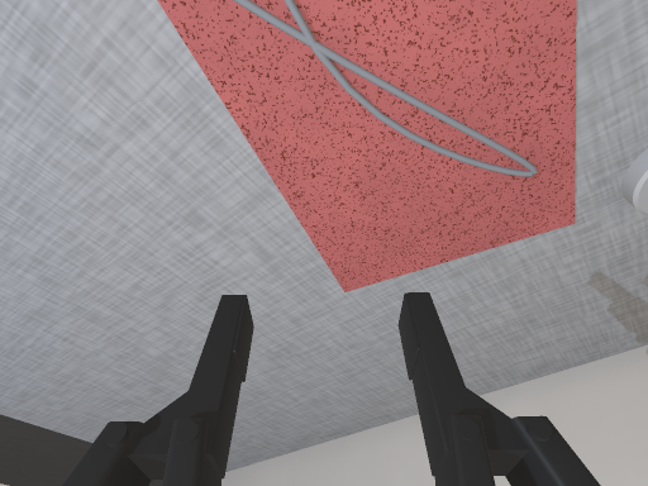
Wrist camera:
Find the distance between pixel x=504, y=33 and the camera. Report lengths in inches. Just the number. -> 11.1
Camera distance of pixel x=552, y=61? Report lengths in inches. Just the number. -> 11.7
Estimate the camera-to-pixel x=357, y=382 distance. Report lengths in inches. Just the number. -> 25.7
